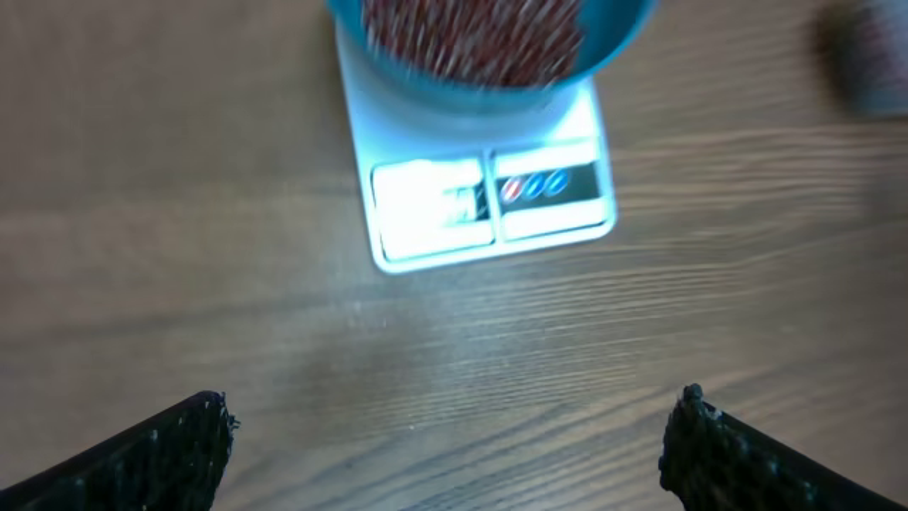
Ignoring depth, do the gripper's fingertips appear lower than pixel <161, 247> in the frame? Yes
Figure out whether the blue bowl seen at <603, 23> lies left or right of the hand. Right
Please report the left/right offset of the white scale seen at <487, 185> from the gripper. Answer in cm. Right 1.9 cm
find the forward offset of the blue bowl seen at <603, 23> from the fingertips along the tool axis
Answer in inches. 8.3 in
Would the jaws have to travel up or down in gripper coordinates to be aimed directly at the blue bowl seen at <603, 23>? Up
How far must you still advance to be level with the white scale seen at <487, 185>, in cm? 19.9 cm
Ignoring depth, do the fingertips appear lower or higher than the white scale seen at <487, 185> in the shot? Lower
